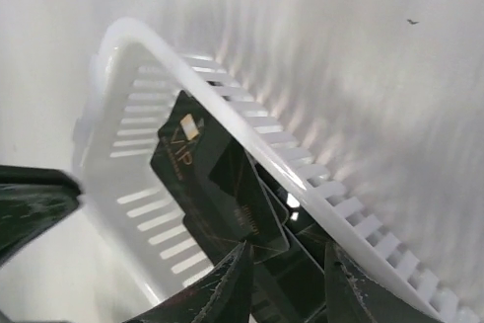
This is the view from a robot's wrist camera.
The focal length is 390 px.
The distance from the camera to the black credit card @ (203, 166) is 18 cm.
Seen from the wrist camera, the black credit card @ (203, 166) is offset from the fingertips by 4 cm left.
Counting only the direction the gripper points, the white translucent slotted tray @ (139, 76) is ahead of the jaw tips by 7 cm.
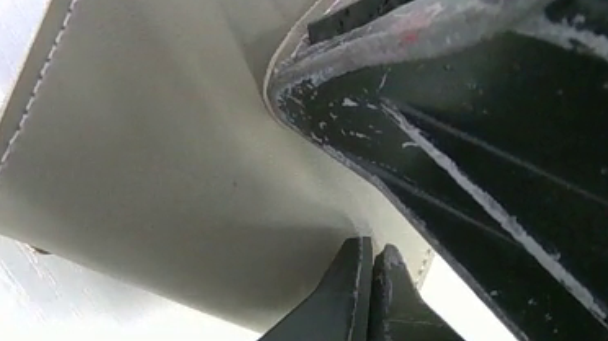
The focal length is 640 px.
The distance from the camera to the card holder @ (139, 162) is 13 cm.
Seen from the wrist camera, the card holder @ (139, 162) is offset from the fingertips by 5 cm left.
